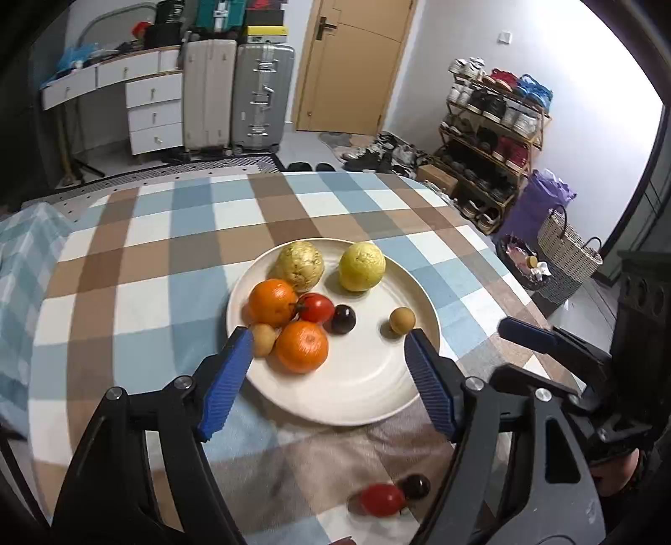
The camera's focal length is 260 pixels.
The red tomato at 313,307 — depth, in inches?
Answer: I'd say 8 in.
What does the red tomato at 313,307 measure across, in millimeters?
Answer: It's about 32 mm across.
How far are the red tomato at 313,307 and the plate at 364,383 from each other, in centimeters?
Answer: Around 8 cm.
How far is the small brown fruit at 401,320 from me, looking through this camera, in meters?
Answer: It's 0.23 m away.
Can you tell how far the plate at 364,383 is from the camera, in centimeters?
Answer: It's roughly 20 cm from the lens.
